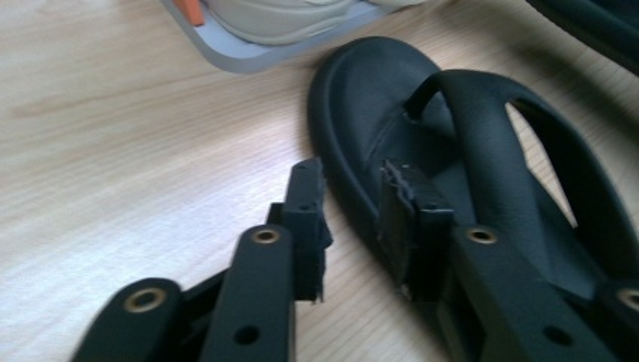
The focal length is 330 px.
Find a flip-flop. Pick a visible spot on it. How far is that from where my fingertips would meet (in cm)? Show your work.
Where the fingertips would meet: pixel (348, 186), depth ≈ 11.2 cm
Flip-flop: pixel (371, 127), depth ≈ 17.9 cm
Ahead = object depth - fingertip depth = 17.9 - 11.2 = 6.7 cm
Right of the fingertips ≈ 1.8 cm
Down from the fingertips ≈ -3.1 cm
Total distance = sqrt(ahead^2 + right^2 + down^2) = sqrt(6.7^2 + 1.8^2 + (-3.1)^2) = 7.6 cm
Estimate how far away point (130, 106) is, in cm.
16.2
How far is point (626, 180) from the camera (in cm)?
25.0
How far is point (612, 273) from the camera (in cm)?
16.6
